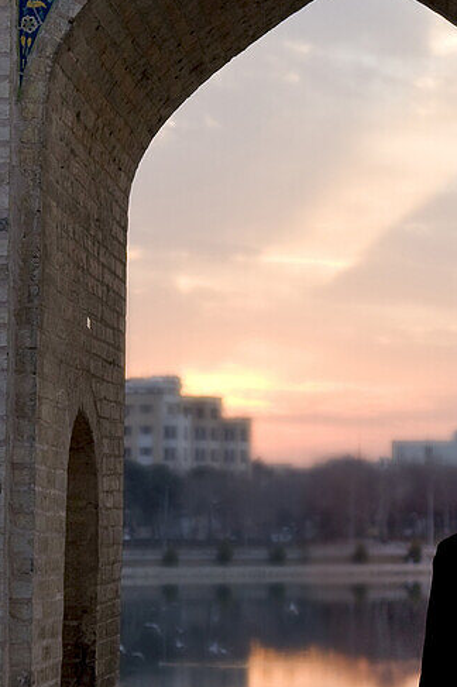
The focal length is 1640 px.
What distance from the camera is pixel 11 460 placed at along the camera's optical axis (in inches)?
184

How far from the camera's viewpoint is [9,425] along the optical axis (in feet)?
15.3

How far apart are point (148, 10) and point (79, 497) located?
168 centimetres

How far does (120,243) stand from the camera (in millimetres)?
6073

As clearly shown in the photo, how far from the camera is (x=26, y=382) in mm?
4719

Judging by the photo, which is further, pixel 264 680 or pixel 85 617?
pixel 264 680

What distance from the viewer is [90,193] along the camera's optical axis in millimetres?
5493

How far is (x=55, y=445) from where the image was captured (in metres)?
4.95

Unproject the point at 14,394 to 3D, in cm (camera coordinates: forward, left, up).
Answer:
(470, 61, -15)

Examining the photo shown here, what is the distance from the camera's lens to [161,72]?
5774 millimetres

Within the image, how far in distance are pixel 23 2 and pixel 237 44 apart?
1.46 metres

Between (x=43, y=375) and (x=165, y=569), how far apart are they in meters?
35.5

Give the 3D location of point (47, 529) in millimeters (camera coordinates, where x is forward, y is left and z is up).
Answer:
(4815, 529, -545)

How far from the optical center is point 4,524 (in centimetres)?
460

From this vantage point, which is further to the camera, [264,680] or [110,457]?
[264,680]

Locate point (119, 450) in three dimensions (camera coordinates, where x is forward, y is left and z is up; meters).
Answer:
(6.21, 0.41, -0.41)

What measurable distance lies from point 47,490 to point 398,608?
36114mm

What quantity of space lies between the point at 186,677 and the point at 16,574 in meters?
25.1

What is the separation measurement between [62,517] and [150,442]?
119 ft

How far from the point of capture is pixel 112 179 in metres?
5.82
